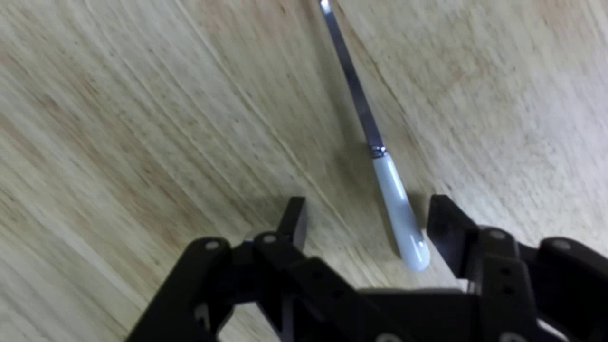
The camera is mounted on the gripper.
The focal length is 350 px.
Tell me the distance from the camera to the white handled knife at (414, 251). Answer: ~17.0 centimetres
